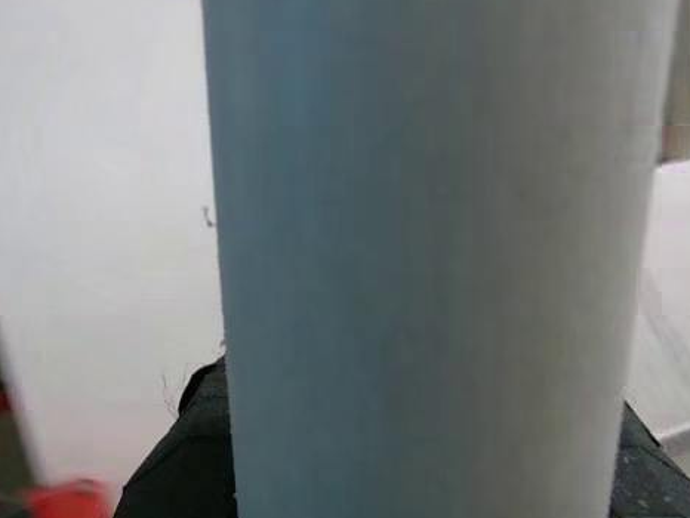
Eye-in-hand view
> Range to the leg @ <436, 292>?
5.7 centimetres
> So how far away from us is point <280, 159> in this picture?
5.8 centimetres
> In three-dimensional space, how far apart are point <555, 344> and the leg @ <436, 292>?
1.3 centimetres
